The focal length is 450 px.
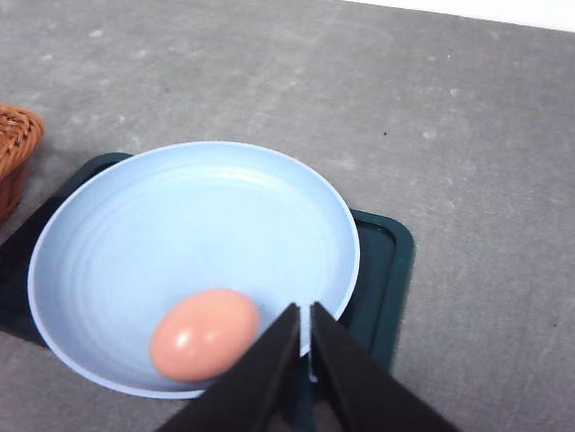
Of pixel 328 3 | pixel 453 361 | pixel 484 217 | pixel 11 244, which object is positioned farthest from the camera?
pixel 328 3

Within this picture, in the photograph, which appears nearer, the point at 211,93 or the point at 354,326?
the point at 354,326

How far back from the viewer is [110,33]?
566 millimetres

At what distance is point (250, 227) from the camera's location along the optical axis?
1.092 feet

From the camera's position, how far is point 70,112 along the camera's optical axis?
45.0 cm

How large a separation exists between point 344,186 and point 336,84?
16.1cm

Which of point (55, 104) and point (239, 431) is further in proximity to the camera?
point (55, 104)

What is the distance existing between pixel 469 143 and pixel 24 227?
0.374m

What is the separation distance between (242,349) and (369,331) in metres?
0.083

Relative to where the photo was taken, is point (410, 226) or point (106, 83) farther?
point (106, 83)

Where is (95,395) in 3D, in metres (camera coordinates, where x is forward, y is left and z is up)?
(0.259, 0.106, -0.099)

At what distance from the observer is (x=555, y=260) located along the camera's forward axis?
0.322m

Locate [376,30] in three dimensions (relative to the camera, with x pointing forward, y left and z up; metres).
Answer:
(0.575, -0.114, 0.236)

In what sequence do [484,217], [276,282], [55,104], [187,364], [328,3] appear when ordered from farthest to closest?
[328,3] > [55,104] > [484,217] > [276,282] > [187,364]

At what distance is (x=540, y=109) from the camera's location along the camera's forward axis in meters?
0.454

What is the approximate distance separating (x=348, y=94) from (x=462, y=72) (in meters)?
0.140

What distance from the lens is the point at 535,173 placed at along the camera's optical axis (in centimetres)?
38.7

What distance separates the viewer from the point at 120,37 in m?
0.559

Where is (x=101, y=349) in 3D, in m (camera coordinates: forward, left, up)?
(0.261, 0.104, -0.074)

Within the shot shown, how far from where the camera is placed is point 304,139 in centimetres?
42.0

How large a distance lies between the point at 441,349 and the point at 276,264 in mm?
116

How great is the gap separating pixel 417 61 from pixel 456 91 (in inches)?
2.83

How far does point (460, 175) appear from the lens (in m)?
0.385
